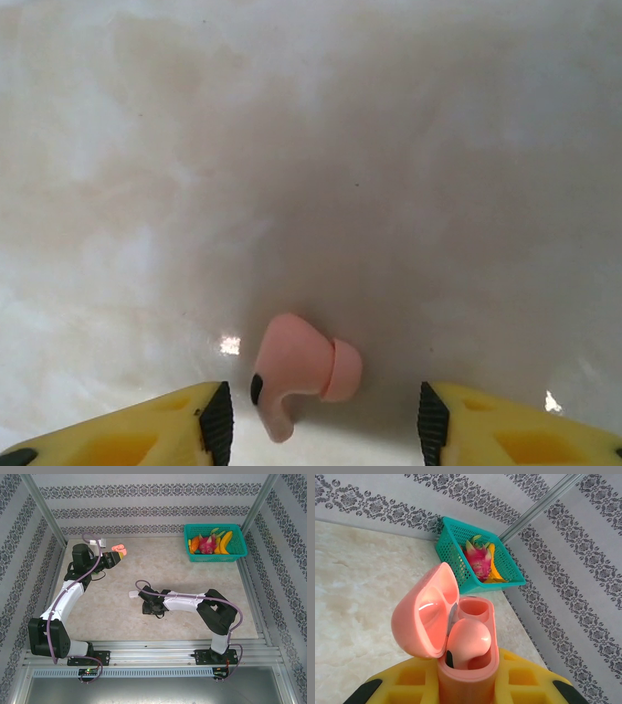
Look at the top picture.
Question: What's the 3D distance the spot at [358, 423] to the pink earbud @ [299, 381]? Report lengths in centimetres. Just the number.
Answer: 2.0

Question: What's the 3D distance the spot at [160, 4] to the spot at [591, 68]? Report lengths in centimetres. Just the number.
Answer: 8.6

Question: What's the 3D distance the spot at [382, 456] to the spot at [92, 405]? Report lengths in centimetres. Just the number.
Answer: 7.9

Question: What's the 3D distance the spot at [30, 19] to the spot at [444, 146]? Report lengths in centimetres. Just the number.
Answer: 9.8

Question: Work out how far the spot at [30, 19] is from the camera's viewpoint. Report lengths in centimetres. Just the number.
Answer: 10.2

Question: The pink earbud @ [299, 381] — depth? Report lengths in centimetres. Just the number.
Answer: 9.1

